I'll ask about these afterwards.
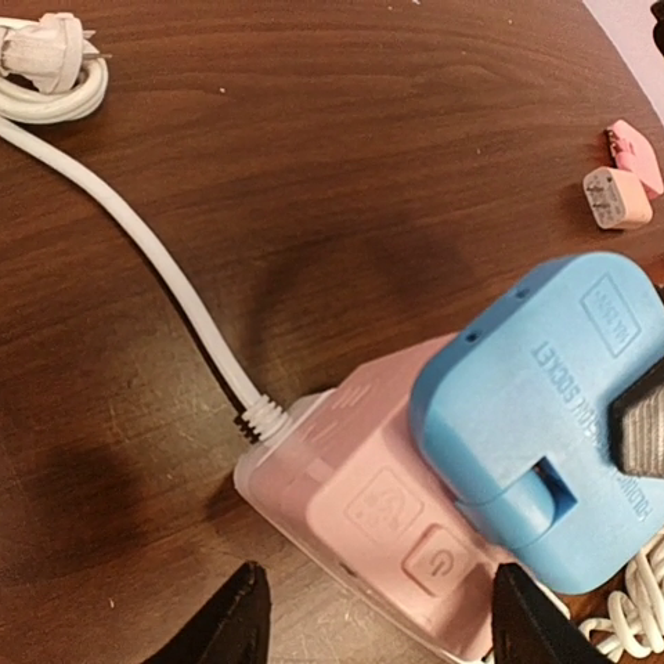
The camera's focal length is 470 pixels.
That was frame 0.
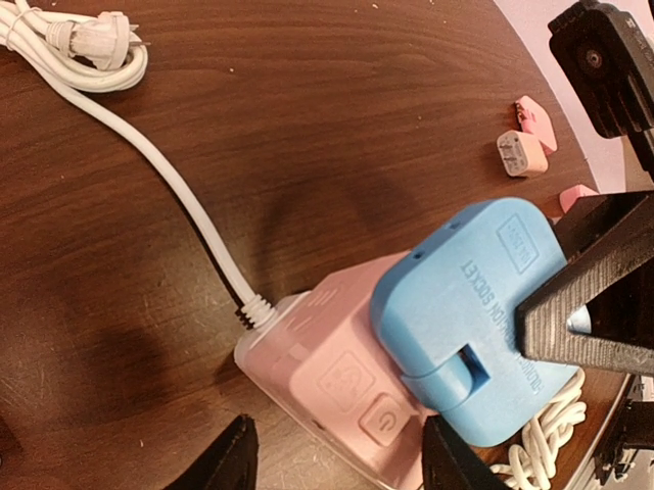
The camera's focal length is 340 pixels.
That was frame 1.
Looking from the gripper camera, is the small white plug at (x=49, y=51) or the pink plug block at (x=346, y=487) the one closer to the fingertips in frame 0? pink plug block
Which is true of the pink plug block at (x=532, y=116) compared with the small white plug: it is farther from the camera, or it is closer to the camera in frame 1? farther
